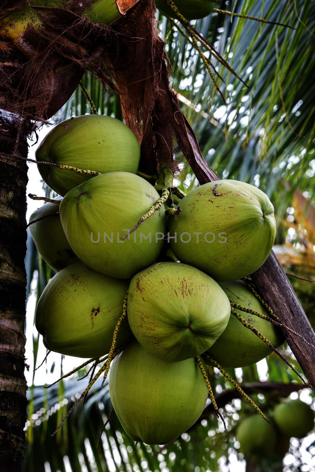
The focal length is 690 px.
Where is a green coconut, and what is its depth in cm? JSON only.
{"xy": [224, 230], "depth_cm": 129.9}
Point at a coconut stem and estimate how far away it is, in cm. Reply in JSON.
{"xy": [58, 165], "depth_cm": 135.2}
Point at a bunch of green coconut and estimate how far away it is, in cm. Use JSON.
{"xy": [148, 275], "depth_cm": 128.2}
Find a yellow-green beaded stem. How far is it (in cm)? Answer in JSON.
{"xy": [115, 337], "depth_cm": 127.1}
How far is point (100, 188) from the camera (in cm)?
130.7
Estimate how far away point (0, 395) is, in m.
1.19
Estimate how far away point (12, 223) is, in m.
1.32
